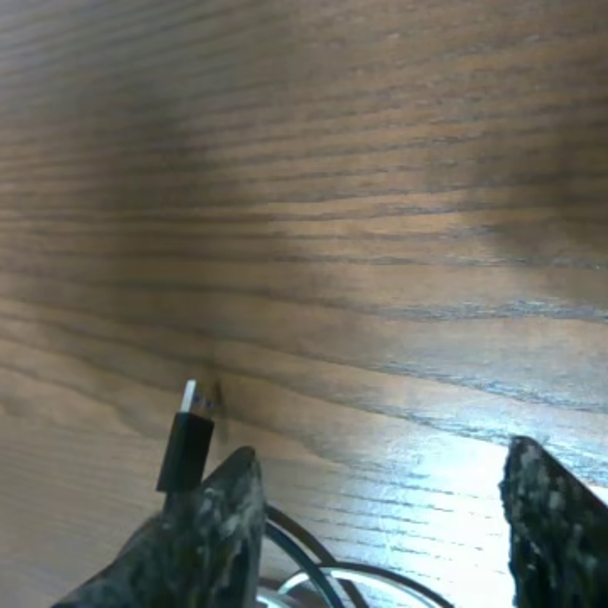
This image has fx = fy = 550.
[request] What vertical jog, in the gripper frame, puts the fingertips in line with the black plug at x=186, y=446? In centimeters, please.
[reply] You'd move 5.2 cm down.
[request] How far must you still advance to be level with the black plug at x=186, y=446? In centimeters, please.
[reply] Close to 7.7 cm.
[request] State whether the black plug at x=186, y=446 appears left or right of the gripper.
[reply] I'd say left.
